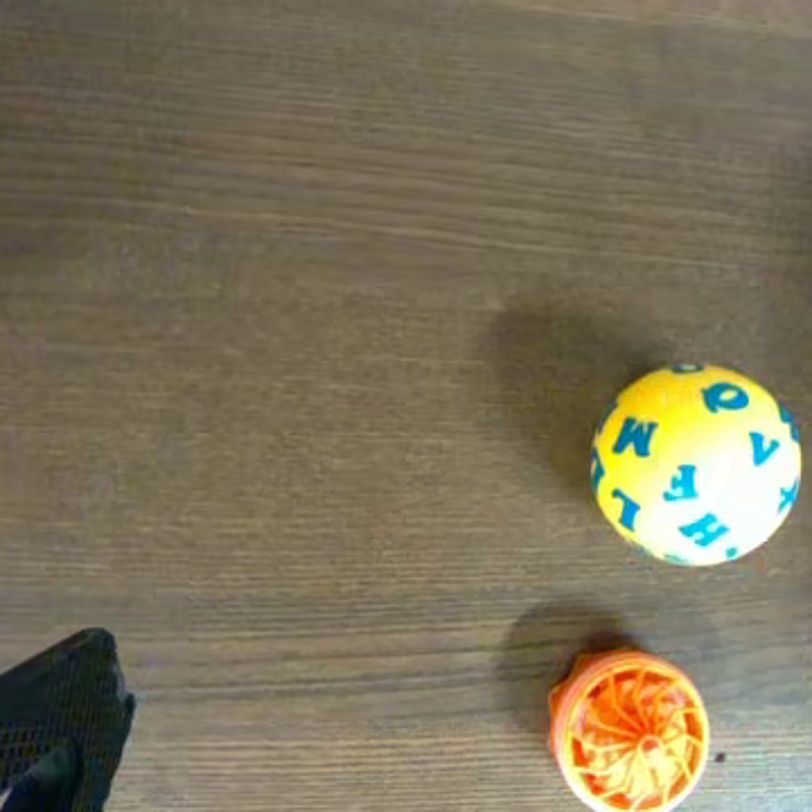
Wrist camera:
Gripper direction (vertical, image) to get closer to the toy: down.
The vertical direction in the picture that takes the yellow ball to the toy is down.
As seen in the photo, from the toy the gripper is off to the left.
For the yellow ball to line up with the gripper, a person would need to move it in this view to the left.
